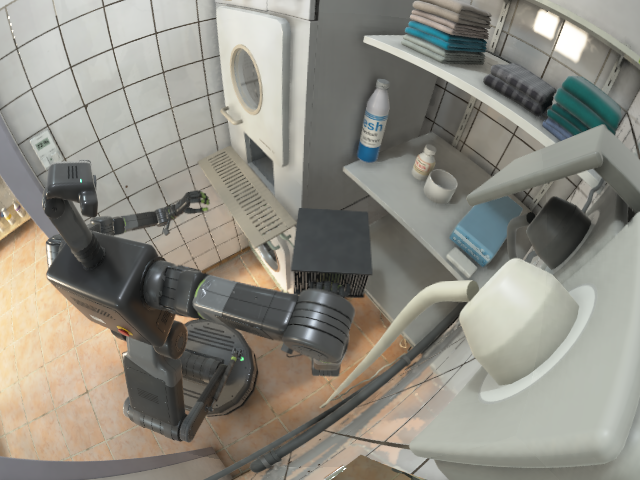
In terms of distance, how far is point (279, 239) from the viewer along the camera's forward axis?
1.248m

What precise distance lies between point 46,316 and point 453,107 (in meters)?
2.901

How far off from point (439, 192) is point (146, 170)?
1.167 meters

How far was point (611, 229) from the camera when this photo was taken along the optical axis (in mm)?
69

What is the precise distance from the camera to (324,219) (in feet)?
2.760

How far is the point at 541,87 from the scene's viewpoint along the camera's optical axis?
38.8cm

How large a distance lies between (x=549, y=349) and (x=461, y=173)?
1.013 m

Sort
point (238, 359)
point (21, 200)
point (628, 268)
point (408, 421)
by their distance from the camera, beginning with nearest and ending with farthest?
point (628, 268) < point (408, 421) < point (21, 200) < point (238, 359)

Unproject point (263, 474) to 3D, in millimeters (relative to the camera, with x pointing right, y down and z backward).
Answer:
(-178, 740, -693)

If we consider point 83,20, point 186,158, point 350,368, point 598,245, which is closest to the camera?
point 598,245

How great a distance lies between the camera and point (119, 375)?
53.86 inches

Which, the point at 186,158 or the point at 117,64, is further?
the point at 186,158

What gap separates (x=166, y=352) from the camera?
716mm

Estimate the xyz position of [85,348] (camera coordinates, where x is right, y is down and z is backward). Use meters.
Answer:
(-1.594, 0.737, -1.417)

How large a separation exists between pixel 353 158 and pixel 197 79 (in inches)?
27.74

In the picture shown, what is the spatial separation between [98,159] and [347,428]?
50.43 inches

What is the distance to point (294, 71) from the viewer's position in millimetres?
618

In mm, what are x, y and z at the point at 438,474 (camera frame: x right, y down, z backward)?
(74, 147, -128)

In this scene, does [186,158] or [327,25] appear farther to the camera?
[186,158]

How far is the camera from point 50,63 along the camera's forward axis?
0.522 metres

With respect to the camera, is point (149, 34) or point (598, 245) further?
point (149, 34)

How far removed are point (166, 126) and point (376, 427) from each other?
1234mm

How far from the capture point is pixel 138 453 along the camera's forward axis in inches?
43.60
